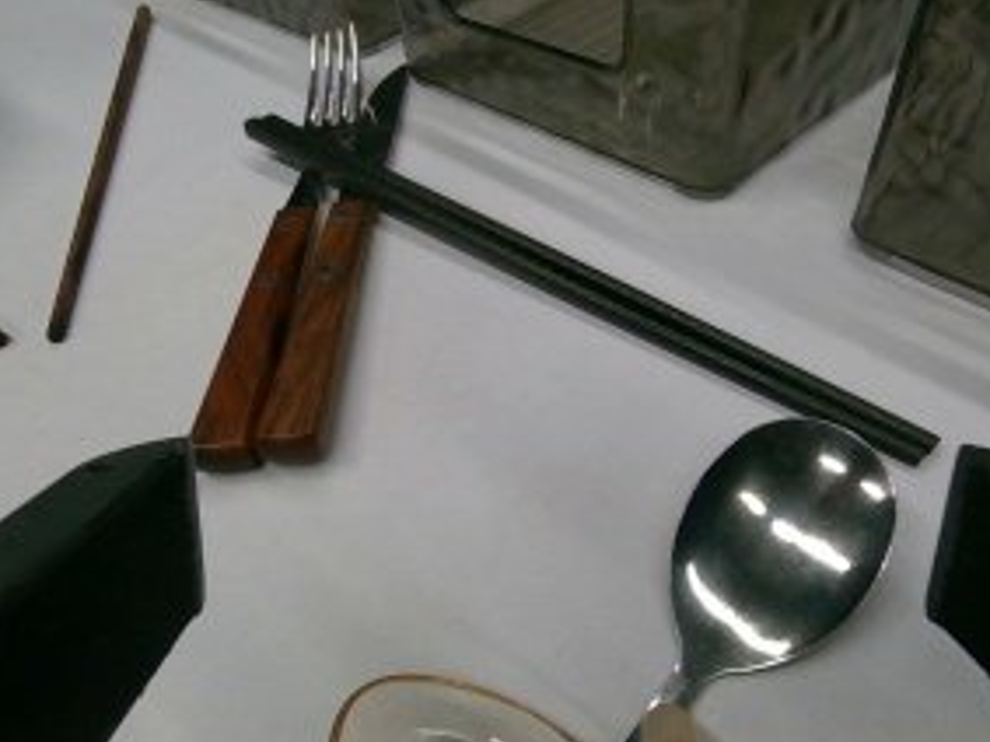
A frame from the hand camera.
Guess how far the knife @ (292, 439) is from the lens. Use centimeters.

17.1 centimeters

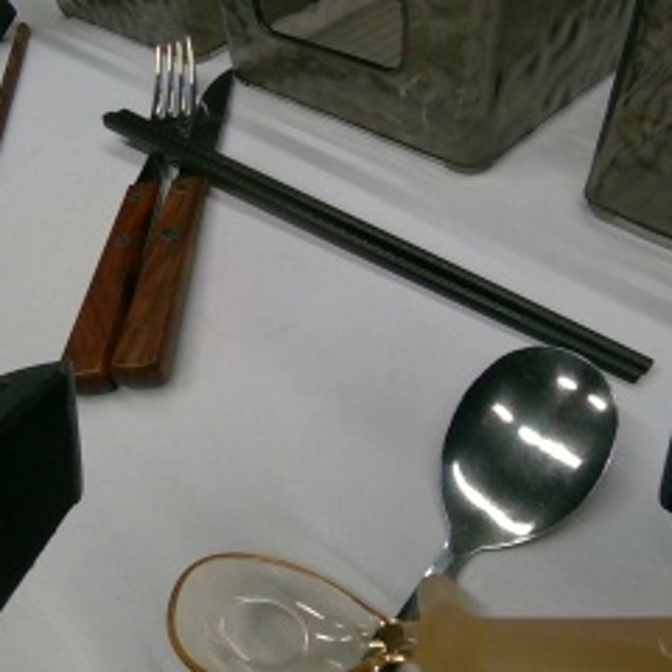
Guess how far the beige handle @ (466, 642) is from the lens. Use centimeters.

11.5 centimeters

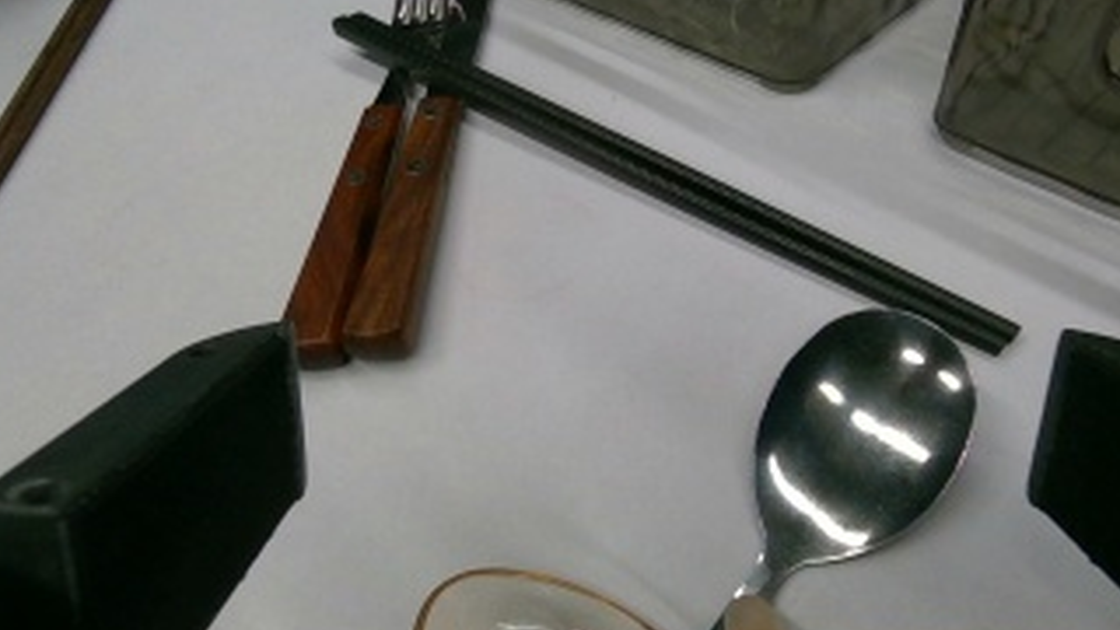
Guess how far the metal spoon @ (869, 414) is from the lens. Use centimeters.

14.2 centimeters

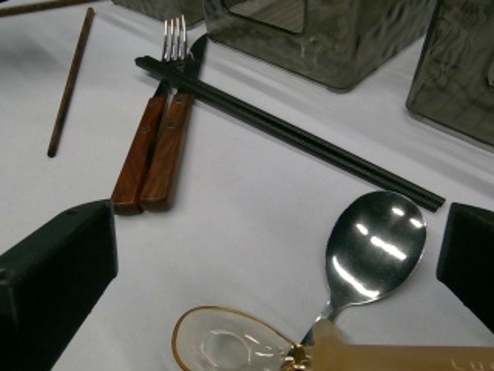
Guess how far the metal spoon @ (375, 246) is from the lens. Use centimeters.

13.8 centimeters

